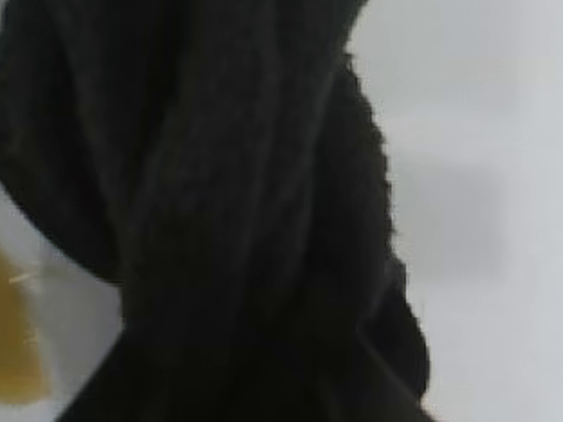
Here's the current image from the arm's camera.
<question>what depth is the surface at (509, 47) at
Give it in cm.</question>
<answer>roughly 15.3 cm</answer>
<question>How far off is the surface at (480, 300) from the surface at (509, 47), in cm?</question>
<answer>roughly 4.3 cm</answer>
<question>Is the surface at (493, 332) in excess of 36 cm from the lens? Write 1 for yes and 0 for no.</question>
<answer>0</answer>
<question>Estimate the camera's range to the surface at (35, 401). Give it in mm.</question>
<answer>roughly 171 mm</answer>
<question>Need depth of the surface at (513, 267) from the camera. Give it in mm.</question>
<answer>roughly 160 mm</answer>
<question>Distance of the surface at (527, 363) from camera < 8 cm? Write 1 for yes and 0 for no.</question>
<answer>0</answer>
